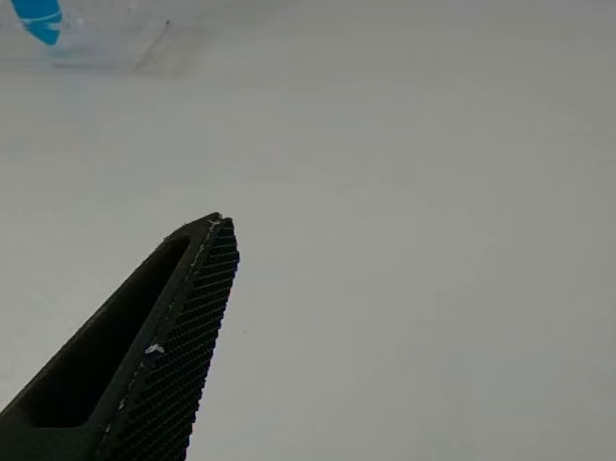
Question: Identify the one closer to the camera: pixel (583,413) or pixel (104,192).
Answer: Pixel (583,413).

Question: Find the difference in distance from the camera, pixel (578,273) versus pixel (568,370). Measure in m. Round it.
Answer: 0.04 metres.

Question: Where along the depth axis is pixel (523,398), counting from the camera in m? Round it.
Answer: 0.26 metres.

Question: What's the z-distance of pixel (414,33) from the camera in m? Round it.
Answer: 0.55 metres.

